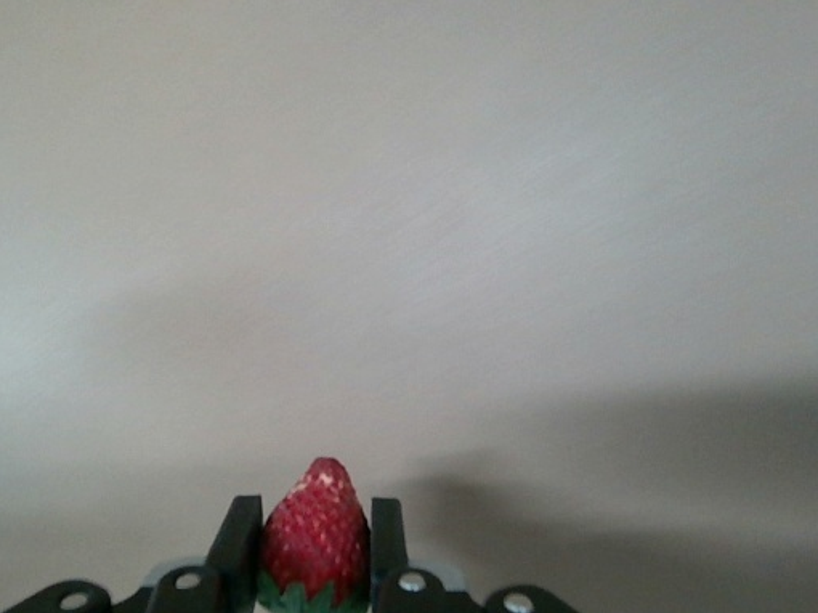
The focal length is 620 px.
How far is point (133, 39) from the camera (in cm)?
26.1
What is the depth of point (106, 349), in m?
0.269
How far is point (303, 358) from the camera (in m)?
0.229
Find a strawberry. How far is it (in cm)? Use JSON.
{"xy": [315, 543], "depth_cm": 13.8}
